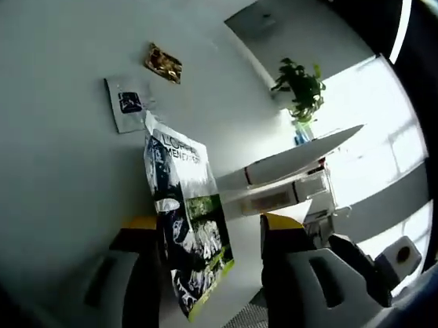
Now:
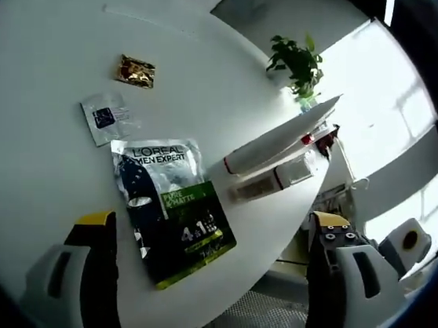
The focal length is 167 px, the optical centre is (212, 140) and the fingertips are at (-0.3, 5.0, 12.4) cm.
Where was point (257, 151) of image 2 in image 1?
[280, 165]
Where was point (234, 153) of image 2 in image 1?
[256, 164]
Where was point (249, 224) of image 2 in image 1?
[253, 237]
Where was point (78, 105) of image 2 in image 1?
[103, 81]
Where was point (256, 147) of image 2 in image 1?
[279, 161]
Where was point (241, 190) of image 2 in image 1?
[255, 201]
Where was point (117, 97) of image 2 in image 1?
[145, 85]
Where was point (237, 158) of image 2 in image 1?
[259, 170]
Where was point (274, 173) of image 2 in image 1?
[292, 187]
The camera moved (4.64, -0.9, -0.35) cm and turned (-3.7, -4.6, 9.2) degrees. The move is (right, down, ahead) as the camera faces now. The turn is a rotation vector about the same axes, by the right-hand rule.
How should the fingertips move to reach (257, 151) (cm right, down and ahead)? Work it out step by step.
Same point in image 1: (280, 165)
Lens distortion: too large to triangulate
Depth ≈ 17.7 cm
Right of the camera ≈ 4.9 cm
Down from the camera ≈ 1.3 cm
Offset = (right, down, depth) − fingertips = (4.9, 1.3, 17.7) − (-0.3, 5.0, 12.4) = (5.2, -3.7, 5.3) cm
Between the fingers? no
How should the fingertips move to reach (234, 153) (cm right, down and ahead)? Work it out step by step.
Same point in image 1: (256, 164)
Lens distortion: small
Corrected for the turn = (256, 164) rotated by (3.7, 4.6, -9.2) degrees = (273, 145)
Shift in x = 273 − 234 = 39 px
Pixels from centre = 273 − 212 = 61 px
Depth = (focal length × move right − pixels from centre × move ahead) / shift = (167 × 4.64 − 61 × (-0.35)) / 39 = (774.88 − (-21.35)) / 39 = 796.23 / 39 = 20.4 cm
Right of the camera = (x − centre x) × depth / focal length = (234 − 212) × 20.4 / 167 = 2.7 cm
Down from the camera = (y − centre y) × depth / focal length = (153 − 140) × 20.4 / 167 = 1.6 cm
Offset = (right, down, depth) − fingertips = (2.7, 1.6, 20.4) − (-0.3, 5.0, 12.4) = (3.0, -3.4, 8.0) cm
Between the fingers? no
